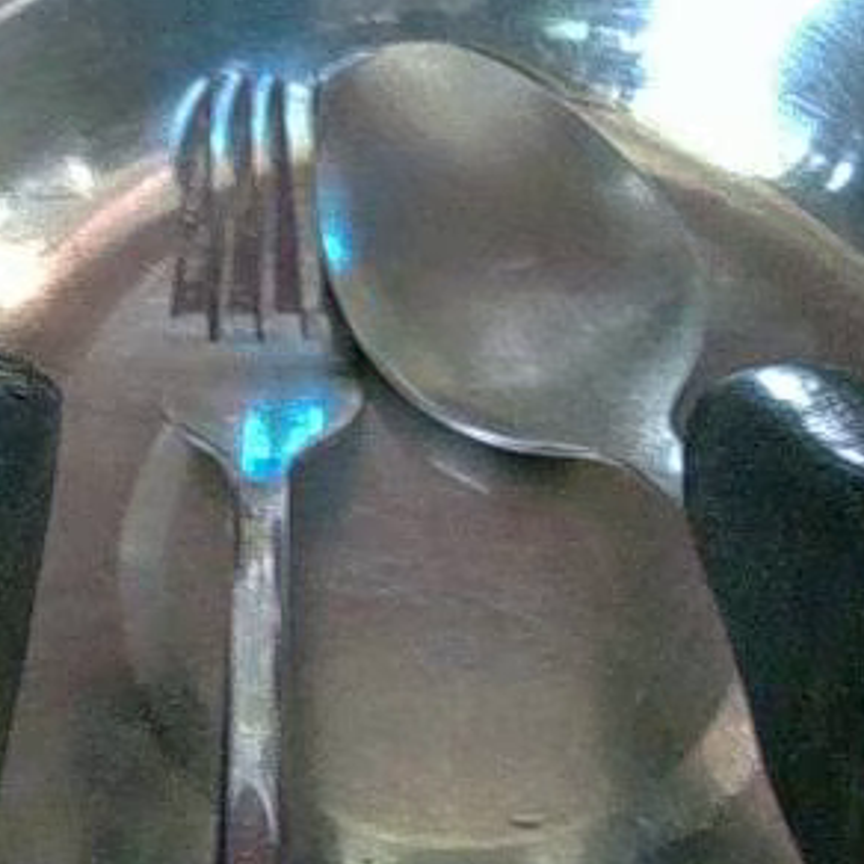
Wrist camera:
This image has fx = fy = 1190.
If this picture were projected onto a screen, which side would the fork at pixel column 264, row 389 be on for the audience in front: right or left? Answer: Left
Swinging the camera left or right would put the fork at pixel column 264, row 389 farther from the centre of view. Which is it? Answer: Right
